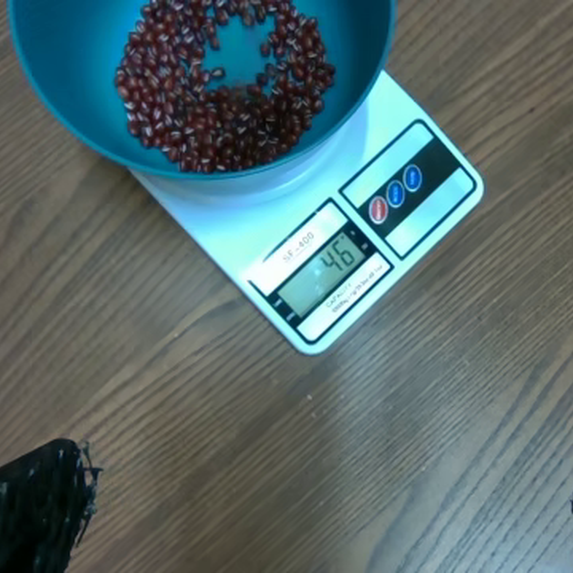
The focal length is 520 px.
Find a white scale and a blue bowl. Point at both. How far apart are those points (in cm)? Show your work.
White scale: at (317, 237), depth ≈ 29.9 cm
Blue bowl: at (70, 32), depth ≈ 25.1 cm
Difference in the image plane ≈ 15.3 cm
Depth difference = 29.9 − 25.1 = 4.8 cm
Total distance = √(difference in the image plane² + depth difference²) = √(15.3² + 4.8²) = 16.0 cm
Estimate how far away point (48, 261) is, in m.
0.307
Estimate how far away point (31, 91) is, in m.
0.318
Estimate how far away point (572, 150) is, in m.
0.338
